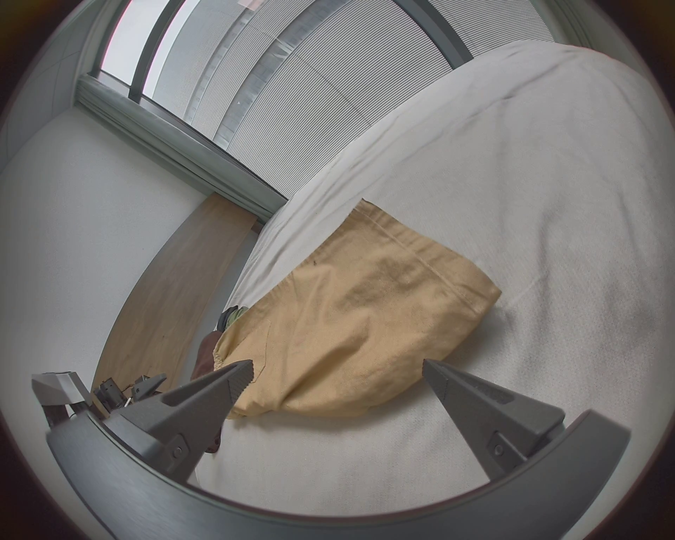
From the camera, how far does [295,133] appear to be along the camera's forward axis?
912 mm

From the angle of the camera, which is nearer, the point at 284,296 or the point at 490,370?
the point at 490,370

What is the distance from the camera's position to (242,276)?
2.877 feet

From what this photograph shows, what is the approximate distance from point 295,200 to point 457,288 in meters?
0.99

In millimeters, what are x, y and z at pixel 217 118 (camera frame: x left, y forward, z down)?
(779, 834, -986)

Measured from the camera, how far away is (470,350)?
0.10m

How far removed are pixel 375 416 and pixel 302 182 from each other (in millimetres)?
1272

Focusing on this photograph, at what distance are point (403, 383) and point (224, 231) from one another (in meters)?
1.29

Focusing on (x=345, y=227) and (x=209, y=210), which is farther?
(x=209, y=210)

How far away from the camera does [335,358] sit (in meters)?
0.16

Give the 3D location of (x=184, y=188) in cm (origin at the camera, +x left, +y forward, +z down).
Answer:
(112.2, 101.7, -59.9)

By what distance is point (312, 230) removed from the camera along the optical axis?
45.7 centimetres

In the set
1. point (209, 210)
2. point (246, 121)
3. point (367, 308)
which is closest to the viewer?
point (367, 308)

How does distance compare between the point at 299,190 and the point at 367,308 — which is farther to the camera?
the point at 299,190

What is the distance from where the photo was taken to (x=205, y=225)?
0.99 meters

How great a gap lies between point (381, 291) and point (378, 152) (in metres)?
0.45

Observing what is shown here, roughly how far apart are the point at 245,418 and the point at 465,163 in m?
0.54

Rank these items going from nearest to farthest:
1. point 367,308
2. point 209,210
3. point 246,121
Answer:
point 367,308 → point 246,121 → point 209,210

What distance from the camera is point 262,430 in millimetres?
209

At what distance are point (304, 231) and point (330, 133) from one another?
31.38 inches

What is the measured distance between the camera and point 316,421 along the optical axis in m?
0.16

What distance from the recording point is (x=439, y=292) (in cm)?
12.1

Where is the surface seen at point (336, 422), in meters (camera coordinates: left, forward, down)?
(0.000, 0.146, 0.148)
